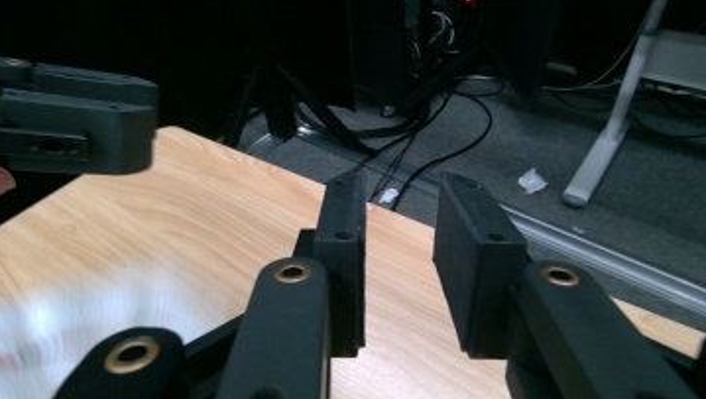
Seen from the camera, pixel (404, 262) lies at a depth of 36.8 centimetres.
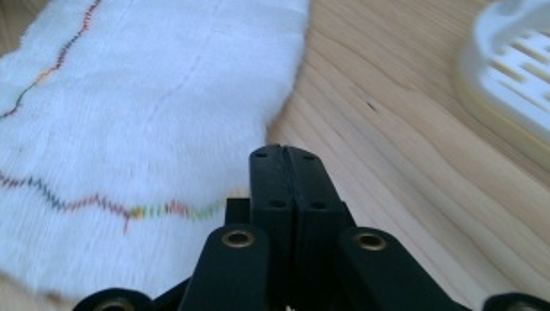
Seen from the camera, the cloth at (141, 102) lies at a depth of 15.8 centimetres.
